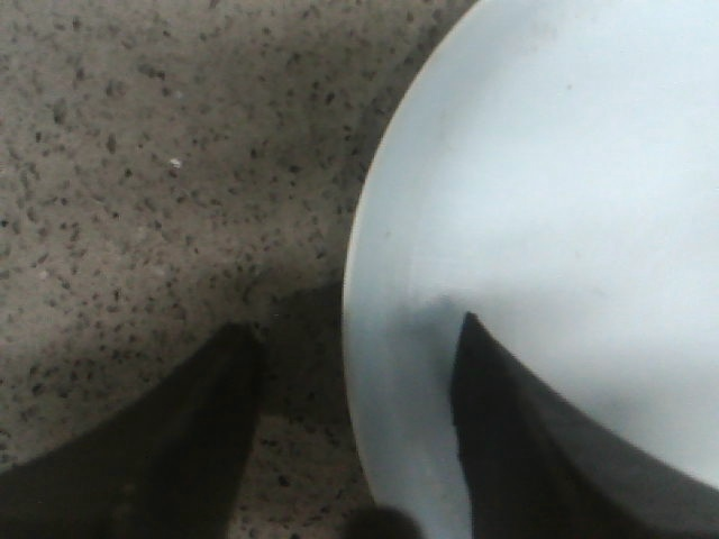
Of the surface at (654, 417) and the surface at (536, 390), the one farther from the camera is the surface at (654, 417).
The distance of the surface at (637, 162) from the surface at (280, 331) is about 0.094 metres.
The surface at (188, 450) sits 0.084 metres from the camera.
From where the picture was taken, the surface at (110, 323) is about 0.127 metres away.
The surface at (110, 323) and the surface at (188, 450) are 0.056 metres apart.
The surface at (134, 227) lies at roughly 0.129 metres from the camera.
